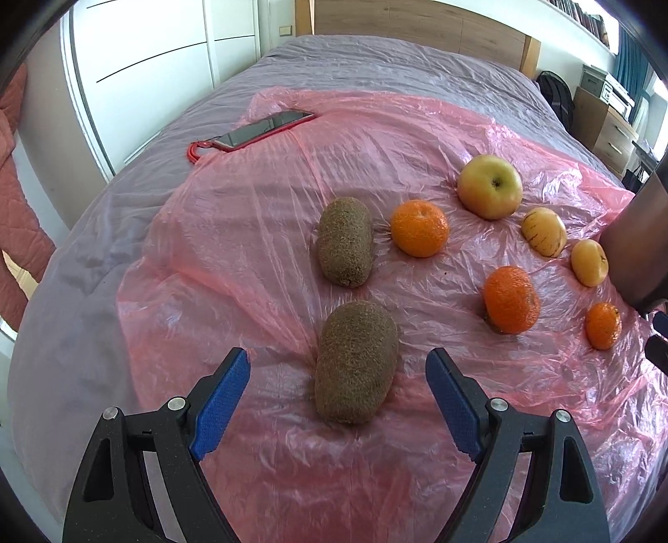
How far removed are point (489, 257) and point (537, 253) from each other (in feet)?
0.22

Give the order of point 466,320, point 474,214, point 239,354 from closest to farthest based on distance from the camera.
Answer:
point 239,354
point 466,320
point 474,214

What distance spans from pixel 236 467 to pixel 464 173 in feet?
0.93

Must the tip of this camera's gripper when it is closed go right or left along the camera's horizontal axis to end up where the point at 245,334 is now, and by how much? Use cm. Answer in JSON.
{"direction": "left", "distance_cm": 5.2}

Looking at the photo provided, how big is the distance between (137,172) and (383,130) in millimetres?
344

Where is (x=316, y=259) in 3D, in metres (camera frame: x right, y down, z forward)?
(-0.012, -0.016, 0.175)

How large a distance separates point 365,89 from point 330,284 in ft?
1.56

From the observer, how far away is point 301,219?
0.19 metres

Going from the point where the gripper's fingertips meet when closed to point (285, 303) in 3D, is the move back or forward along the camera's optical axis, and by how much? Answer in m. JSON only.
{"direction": "forward", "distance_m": 0.026}

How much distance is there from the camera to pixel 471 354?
0.457 ft

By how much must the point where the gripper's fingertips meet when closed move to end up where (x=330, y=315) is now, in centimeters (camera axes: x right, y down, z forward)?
(-0.2, -1.5, 1.4)

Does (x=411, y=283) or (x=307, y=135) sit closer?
(x=411, y=283)

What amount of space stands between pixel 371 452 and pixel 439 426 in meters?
0.04

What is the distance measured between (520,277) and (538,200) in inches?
7.15

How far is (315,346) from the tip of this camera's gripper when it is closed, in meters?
0.02

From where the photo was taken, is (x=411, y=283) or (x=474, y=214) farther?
(x=474, y=214)

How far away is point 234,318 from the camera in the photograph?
147 millimetres

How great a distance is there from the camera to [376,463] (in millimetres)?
100

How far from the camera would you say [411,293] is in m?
0.17

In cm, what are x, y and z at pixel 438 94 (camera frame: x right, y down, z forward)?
(24.1, -43.7, 44.3)

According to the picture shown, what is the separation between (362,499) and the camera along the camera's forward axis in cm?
8.9

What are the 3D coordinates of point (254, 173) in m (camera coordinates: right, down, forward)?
(-0.077, -0.104, 0.222)

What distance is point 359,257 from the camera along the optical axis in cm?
16.3

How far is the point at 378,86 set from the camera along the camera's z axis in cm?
42.6

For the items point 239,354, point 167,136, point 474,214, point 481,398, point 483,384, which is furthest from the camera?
point 167,136

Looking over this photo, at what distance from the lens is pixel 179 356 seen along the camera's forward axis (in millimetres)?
128
